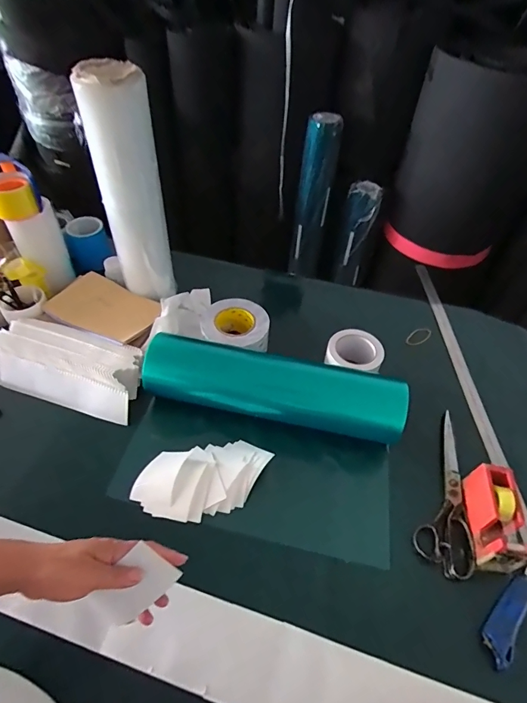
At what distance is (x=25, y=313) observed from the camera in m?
0.82

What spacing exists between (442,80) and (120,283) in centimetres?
106.6

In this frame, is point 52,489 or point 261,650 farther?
point 52,489

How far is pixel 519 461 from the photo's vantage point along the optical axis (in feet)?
2.44

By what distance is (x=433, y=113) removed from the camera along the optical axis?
4.000ft

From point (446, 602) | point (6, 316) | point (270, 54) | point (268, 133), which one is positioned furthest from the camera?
point (268, 133)

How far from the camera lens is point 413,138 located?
1289mm

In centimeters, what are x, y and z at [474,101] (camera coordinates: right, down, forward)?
(62.5, -74.0, 118.7)

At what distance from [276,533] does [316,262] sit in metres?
1.14

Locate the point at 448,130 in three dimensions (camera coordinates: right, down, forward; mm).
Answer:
(577, -691, 1255)

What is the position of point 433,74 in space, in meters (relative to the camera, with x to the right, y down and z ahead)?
(0.483, -0.788, 1.142)

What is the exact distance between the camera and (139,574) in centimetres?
44.6

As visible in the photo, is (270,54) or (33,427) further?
(270,54)

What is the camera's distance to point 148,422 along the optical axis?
72.9 cm

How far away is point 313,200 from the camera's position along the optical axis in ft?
4.73

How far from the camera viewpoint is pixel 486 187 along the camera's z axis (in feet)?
4.42

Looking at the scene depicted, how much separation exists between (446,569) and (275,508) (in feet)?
0.88

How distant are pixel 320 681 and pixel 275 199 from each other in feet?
4.54

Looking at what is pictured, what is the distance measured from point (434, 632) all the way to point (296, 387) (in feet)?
1.29

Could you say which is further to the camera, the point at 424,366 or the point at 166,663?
the point at 424,366

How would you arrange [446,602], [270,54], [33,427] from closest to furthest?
1. [446,602]
2. [33,427]
3. [270,54]

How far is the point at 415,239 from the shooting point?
1.51m

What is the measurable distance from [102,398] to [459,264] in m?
1.34
